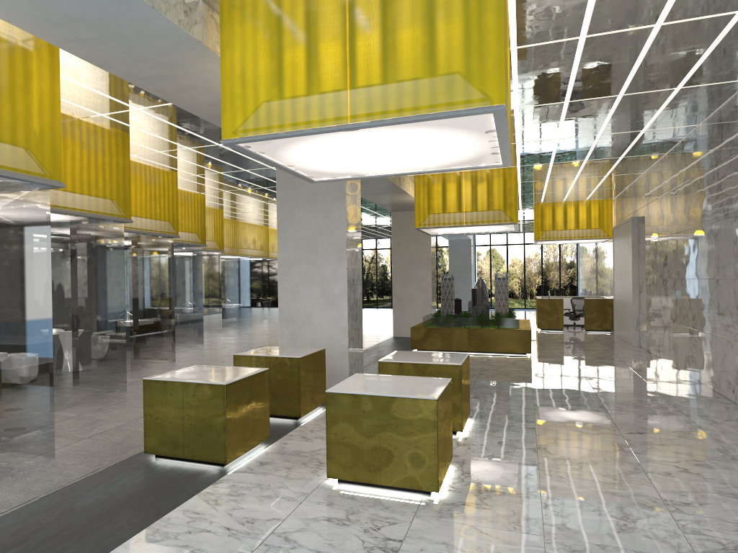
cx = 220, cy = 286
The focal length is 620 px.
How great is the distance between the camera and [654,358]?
18320mm

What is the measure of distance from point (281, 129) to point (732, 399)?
11316 millimetres

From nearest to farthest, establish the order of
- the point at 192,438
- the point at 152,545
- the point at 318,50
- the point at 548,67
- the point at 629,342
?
1. the point at 152,545
2. the point at 318,50
3. the point at 192,438
4. the point at 548,67
5. the point at 629,342

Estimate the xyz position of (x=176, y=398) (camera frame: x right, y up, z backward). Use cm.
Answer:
(-59, -153, -834)

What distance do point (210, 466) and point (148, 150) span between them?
32.2 ft

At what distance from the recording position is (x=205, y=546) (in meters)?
5.76

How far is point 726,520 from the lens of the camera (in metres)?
6.23

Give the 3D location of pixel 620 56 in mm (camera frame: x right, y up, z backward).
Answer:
(6240, 3561, -9543)

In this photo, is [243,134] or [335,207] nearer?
[243,134]

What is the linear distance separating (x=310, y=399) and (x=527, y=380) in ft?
22.3

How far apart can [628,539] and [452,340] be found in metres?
14.9

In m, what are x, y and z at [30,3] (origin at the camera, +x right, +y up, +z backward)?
(-1.92, 2.89, -6.29)

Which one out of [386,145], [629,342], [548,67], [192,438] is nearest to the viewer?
[386,145]

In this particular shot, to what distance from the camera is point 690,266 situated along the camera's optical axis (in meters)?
14.9

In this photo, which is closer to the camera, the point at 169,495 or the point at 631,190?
the point at 169,495

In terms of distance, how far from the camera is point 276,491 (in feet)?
23.8

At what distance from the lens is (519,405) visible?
39.1ft

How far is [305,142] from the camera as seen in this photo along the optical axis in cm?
743

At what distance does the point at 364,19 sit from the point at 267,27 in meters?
1.12

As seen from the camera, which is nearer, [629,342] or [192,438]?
[192,438]

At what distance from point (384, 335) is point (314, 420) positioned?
55.3 feet

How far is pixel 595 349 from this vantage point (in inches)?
821

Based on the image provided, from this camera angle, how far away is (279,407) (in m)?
10.9
